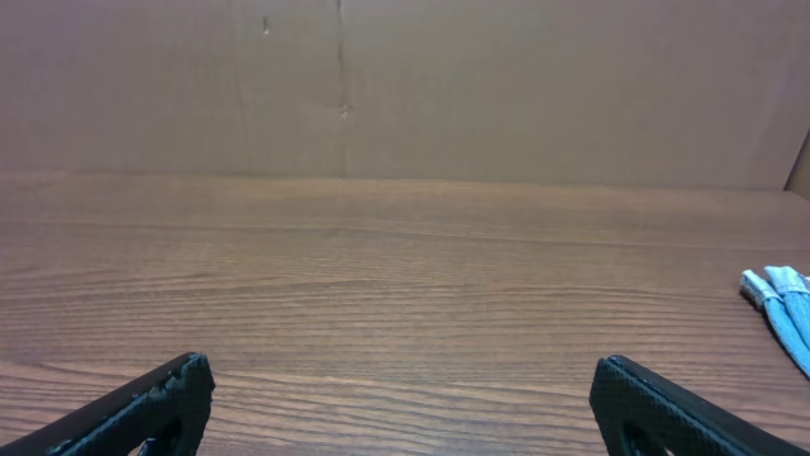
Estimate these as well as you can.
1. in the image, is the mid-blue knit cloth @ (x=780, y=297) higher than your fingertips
yes
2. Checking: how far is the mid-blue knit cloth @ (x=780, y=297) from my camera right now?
0.369m
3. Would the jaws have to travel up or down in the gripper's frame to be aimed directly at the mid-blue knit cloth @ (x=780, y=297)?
down
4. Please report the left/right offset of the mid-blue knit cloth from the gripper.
0.342m to the right
